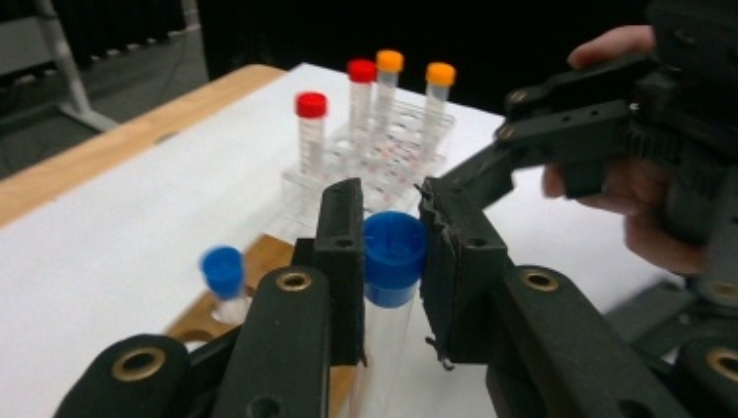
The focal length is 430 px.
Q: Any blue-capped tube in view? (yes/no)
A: Yes.
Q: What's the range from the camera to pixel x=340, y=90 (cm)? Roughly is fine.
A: About 58 cm from the camera.
